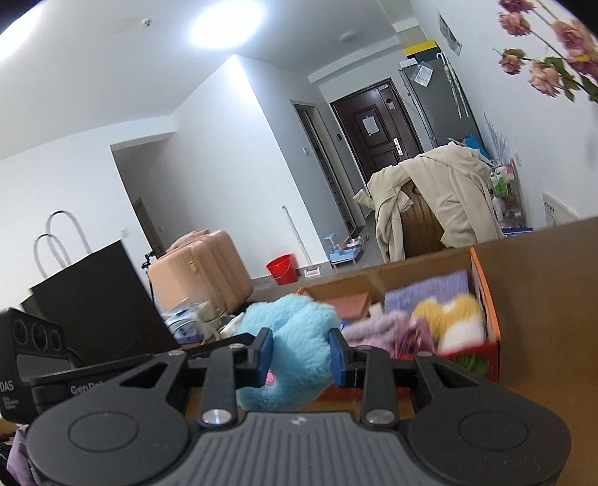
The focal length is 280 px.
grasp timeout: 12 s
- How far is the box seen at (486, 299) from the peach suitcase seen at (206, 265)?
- 62.6 cm
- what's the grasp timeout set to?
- The grasp timeout is 12 s.
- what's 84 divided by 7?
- 12
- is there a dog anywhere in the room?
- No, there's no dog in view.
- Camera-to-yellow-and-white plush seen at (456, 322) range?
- Looks like 27.5 cm.
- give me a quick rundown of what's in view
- A black gripper is holding something fluffy and light blue in front of an open box of soft items on a brown table. A black bag and a peach case are off to the left. Behind them are white walls, a dark door and a chair with a beige garment draped over it.
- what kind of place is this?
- Indoor room, looks like a home
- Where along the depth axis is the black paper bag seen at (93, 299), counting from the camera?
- The camera is 40.8 cm from the black paper bag seen at (93, 299).
